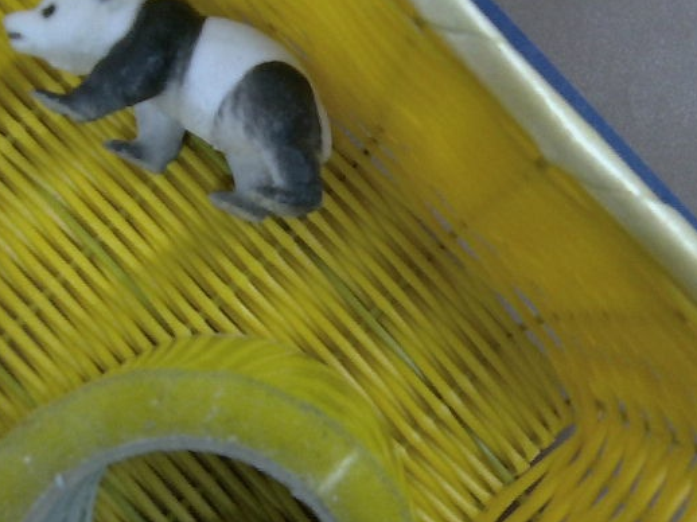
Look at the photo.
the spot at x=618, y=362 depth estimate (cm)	16.2
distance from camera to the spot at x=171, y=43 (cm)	15.2
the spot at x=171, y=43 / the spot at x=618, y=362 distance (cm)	13.9
